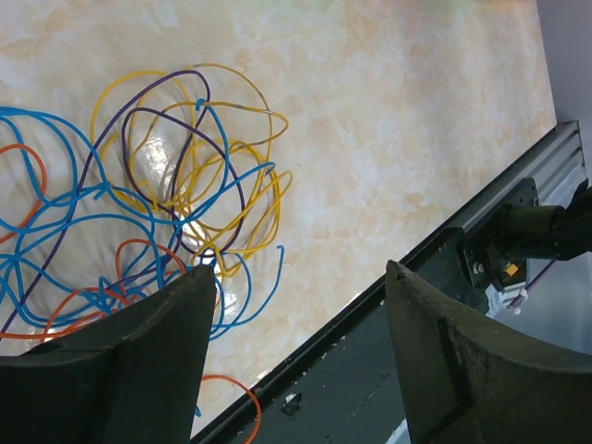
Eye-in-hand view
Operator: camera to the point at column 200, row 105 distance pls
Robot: 25.8 cm
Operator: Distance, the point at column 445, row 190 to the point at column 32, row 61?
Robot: 37.3 cm
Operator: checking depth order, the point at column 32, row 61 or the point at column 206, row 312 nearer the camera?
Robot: the point at column 206, row 312
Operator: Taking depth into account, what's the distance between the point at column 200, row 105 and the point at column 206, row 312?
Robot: 16.4 cm
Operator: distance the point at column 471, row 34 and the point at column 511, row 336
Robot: 47.3 cm
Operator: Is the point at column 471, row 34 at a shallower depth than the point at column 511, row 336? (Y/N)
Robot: N
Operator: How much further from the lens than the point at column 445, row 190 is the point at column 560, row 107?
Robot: 24.0 cm
